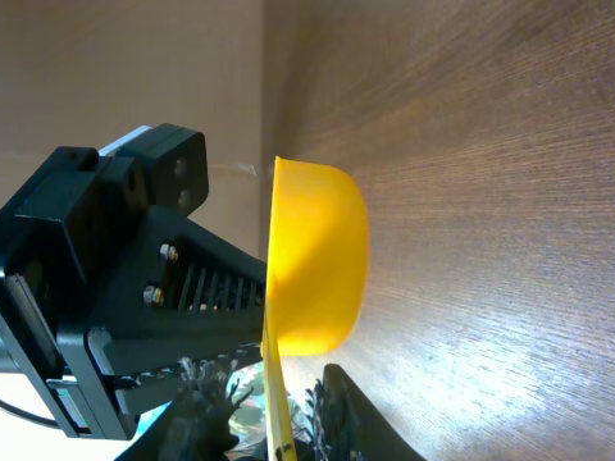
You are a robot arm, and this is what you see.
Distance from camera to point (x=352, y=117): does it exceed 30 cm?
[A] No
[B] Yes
[B]
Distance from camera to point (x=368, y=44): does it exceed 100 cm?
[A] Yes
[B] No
[B]
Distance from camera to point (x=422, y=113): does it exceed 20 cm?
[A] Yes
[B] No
[A]
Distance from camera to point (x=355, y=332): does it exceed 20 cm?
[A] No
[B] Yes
[B]
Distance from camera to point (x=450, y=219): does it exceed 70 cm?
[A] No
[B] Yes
[A]
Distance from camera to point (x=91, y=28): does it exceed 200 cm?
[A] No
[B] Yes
[A]
